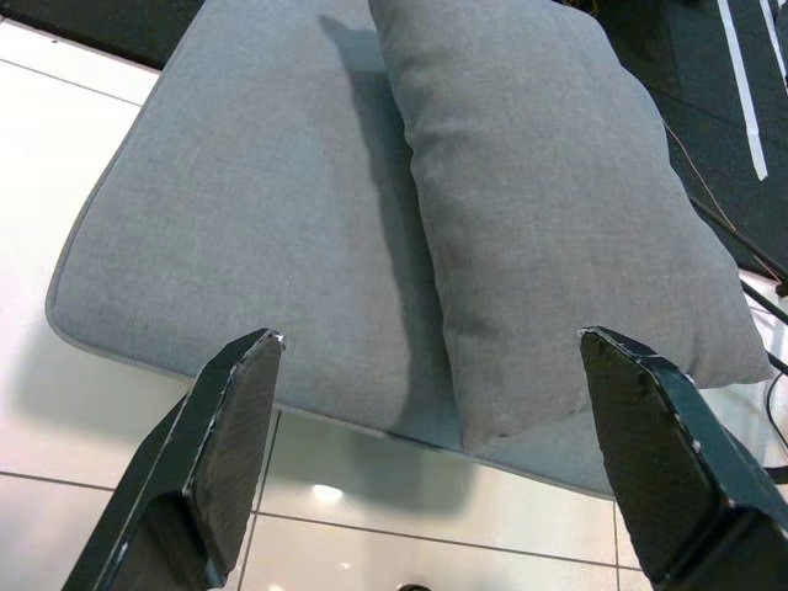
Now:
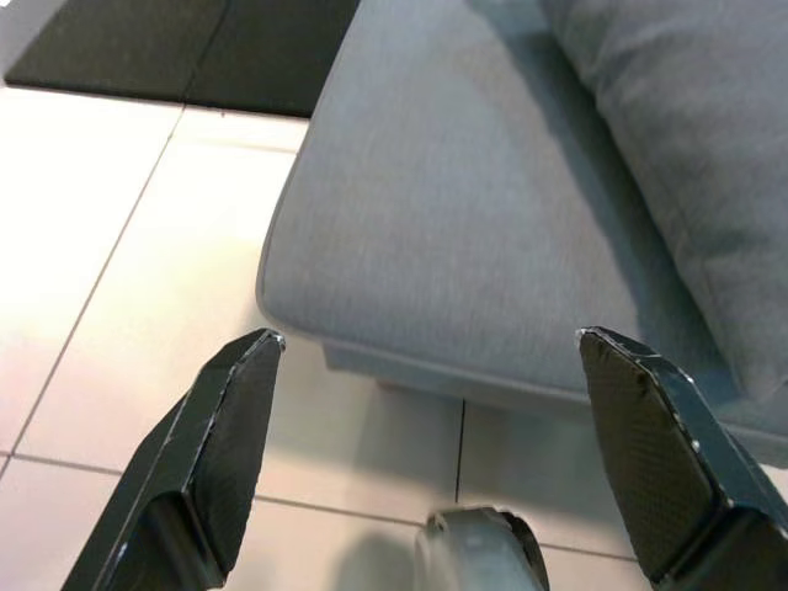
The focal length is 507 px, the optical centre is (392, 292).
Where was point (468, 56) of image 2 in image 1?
[311, 81]
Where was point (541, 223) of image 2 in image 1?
[344, 270]
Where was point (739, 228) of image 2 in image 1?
[482, 318]
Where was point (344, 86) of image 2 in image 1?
[176, 89]
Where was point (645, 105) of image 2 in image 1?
[439, 187]
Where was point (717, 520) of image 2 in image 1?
on the gripper
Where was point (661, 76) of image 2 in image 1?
[453, 168]
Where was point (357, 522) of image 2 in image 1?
hidden
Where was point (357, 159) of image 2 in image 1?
[177, 176]
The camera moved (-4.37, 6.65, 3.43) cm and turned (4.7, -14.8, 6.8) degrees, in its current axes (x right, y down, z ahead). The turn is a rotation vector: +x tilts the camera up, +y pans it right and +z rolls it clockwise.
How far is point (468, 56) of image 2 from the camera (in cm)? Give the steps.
Match in image 1: (311, 81)
Lens distortion: small
Corrected for the turn = (311, 81) rotated by (-4.7, 14.8, -6.8) degrees = (422, 134)
Disparity in y = 134 - 56 = 78 px
Pixels from centre = 134 - 292 = -158 px
Depth = (focal length × move down - pixels from centre × move ahead) / disparity = (507 × 6.65 - (-158) × 3.43) / 78 = (3371.55 - (-541.94)) / 78 = 3913.49 / 78 = 50.2 cm
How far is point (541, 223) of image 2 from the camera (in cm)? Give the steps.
Match in image 1: (344, 270)
Lens distortion: small
Corrected for the turn = (344, 270) rotated by (-4.7, 14.8, -6.8) degrees = (476, 310)
Disparity in y = 310 - 223 = 87 px
Pixels from centre = 310 - 292 = 18 px
Depth = (focal length × move down - pixels from centre × move ahead) / disparity = (507 × 6.65 - 18 × 3.43) / 87 = (3371.55 - 61.74) / 87 = 3309.81 / 87 = 38.0 cm
